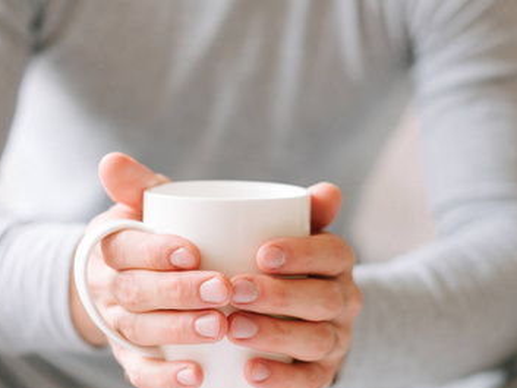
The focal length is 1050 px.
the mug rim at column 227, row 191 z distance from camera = 56 centimeters
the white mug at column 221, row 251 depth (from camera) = 50 centimeters
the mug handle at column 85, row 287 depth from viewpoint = 51 centimeters
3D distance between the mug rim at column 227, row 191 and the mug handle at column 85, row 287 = 10 centimeters
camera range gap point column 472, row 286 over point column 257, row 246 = 20 centimeters
